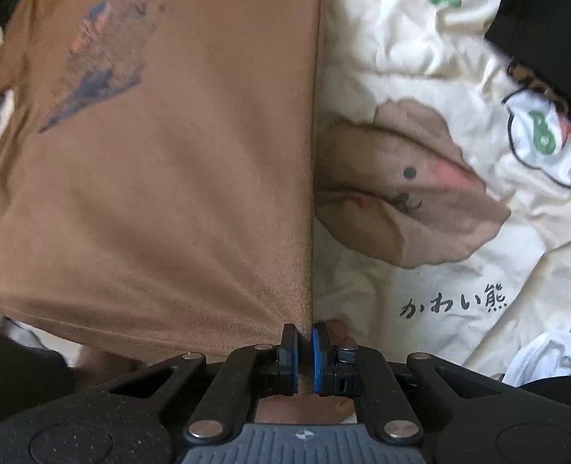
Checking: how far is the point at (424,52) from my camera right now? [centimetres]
25.8
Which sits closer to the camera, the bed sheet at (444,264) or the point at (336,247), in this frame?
bed sheet at (444,264)
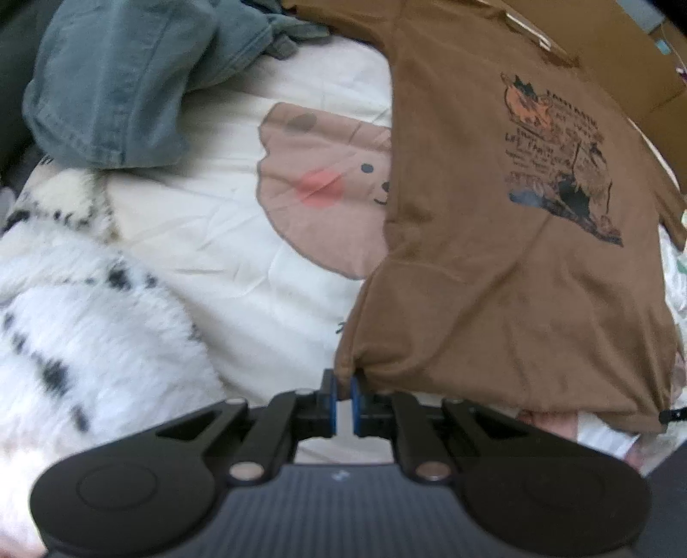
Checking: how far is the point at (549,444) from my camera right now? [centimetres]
6.6
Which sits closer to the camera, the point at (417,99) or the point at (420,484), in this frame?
point at (420,484)
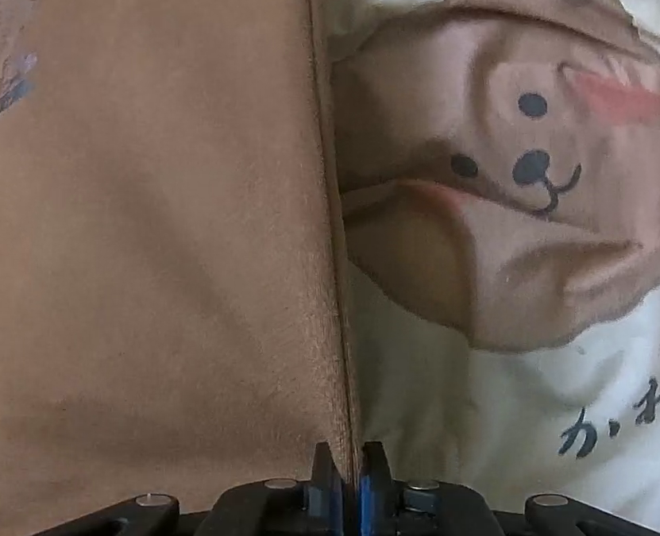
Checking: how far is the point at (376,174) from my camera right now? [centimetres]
24.1
